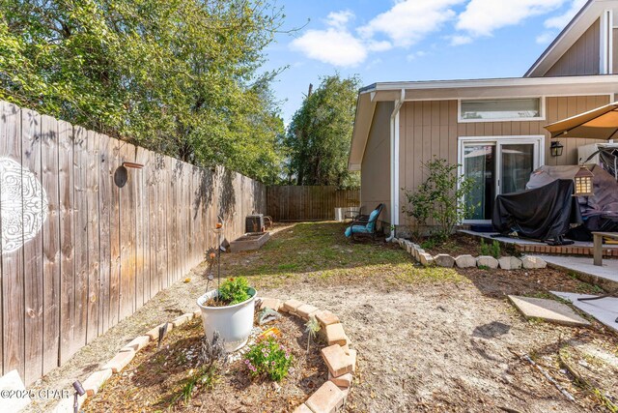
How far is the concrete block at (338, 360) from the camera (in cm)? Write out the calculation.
Edge pixels: (321, 355), (356, 355)
Actual size ≈ 22.0 cm
Apparent size = 356 - 321 = 35 px
Focal length ≈ 260 px
Distance from the camera = focal length × actual size / apparent size = 260 × 22.0 / 35 = 163.4 cm
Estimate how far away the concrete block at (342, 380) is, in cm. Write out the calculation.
Edge pixels: (328, 379), (353, 377)
Actual size ≈ 14.1 cm
Apparent size = √((353 - 328)² + (379 - 377)²) = 25 px
Distance from the camera = focal length × actual size / apparent size = 260 × 14.1 / 25 = 146.6 cm
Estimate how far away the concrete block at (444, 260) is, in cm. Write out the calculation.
Edge pixels: (433, 258), (454, 261)
Actual size ≈ 31.4 cm
Apparent size = √((454 - 433)² + (261 - 258)²) = 21 px
Distance from the camera = focal length × actual size / apparent size = 260 × 31.4 / 21 = 388.8 cm
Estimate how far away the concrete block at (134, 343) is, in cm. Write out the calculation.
Edge pixels: (121, 351), (147, 335)
Actual size ≈ 22.2 cm
Apparent size = √((147 - 121)² + (351 - 335)²) = 31 px
Distance from the camera = focal length × actual size / apparent size = 260 × 22.2 / 31 = 186.2 cm
